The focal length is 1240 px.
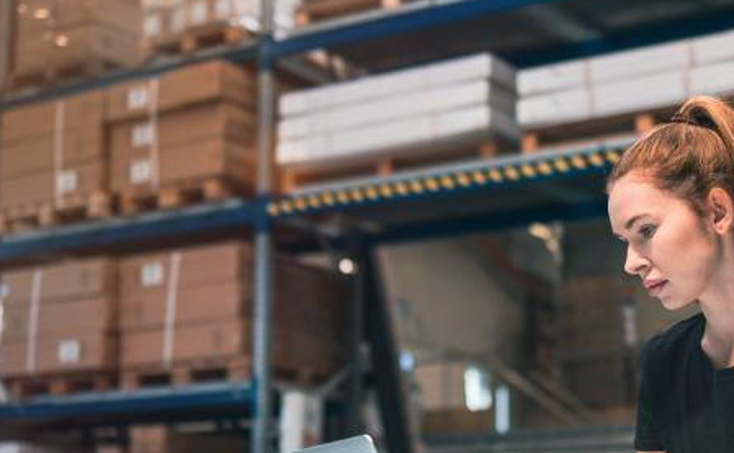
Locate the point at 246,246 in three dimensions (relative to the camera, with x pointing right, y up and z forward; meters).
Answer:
(-0.69, -0.11, 7.00)

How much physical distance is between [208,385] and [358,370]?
1.13m

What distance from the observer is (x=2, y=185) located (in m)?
7.88

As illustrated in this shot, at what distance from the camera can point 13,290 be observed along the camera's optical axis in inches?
304

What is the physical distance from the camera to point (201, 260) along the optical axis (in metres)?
7.01

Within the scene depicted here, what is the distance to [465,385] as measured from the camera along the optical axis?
49.0 ft

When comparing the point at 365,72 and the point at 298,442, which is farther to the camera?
the point at 365,72

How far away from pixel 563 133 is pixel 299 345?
6.73 ft

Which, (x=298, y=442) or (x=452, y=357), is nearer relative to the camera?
(x=298, y=442)

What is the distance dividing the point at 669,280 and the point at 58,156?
5928mm

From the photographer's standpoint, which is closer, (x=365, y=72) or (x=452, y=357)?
(x=365, y=72)

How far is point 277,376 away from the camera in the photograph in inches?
287

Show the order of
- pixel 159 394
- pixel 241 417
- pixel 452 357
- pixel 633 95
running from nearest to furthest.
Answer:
pixel 633 95 < pixel 159 394 < pixel 241 417 < pixel 452 357

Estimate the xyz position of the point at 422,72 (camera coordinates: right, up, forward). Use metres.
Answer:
(0.29, 0.80, 6.55)

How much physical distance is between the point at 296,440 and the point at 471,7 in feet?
8.13

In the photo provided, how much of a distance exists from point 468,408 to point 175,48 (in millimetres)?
8154

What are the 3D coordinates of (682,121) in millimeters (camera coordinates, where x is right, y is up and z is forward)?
(606, 200, 2415)

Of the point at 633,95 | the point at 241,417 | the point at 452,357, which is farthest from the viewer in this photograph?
the point at 452,357

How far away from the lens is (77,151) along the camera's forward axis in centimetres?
757

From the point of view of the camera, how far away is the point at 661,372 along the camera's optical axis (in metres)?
2.41

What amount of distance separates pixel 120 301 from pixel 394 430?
71.7 inches

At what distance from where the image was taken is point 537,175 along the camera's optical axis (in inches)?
243

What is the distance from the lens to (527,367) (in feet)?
54.1
